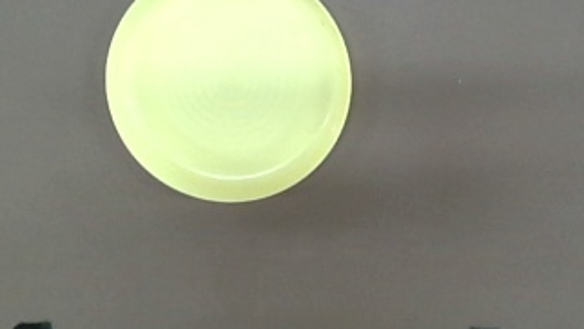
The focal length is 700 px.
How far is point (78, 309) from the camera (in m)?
0.580
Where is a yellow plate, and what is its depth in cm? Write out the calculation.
Position in the image: (229, 75)
Opposite edges: (106, 80), (350, 80)
Size in pixels = 350 - 106 = 244 px
Physical size ≈ 18.8 cm
Depth = focal length * physical size / size in pixels = 700 * 18.8 / 244 = 53.9 cm
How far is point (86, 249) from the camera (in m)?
0.571
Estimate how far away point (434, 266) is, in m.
0.574
